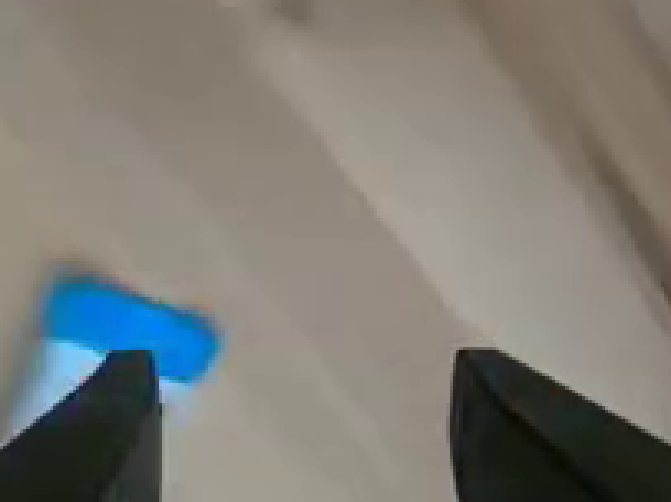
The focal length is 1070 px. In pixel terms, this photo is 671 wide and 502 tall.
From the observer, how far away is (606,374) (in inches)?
9.03

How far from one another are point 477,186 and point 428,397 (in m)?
0.049

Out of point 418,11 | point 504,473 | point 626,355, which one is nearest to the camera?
point 504,473

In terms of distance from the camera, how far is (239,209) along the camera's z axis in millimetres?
203

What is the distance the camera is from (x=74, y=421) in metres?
0.086

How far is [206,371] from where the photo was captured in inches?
8.55

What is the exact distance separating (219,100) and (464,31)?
45mm

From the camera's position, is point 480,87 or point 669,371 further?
point 669,371

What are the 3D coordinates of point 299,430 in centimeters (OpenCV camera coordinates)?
(-0.8, 3.8, 22.9)

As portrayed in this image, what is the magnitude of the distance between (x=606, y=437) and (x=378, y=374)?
0.136m

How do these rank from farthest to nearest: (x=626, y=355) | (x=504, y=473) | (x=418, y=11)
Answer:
(x=626, y=355)
(x=418, y=11)
(x=504, y=473)

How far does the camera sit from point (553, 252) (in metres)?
0.214

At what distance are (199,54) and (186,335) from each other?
0.057 meters

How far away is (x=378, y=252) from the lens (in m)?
0.210

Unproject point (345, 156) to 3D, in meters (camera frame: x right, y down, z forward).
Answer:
(0.001, -0.018, 0.201)

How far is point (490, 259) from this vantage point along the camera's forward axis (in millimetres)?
214

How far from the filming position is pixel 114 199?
0.200 m

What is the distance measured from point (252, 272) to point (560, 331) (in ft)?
0.209

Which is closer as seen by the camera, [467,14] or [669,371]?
[467,14]

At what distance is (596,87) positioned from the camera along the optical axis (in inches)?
7.83

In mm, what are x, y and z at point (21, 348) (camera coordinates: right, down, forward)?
(-64, 20, 213)
